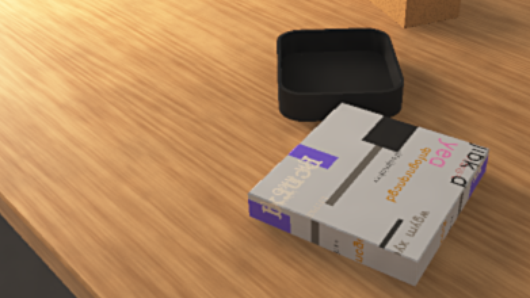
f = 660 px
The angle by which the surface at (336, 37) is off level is 88 deg.
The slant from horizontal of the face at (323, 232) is 89 deg.
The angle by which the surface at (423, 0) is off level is 90 deg.
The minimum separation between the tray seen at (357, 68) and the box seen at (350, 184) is 0.6 centimeters.
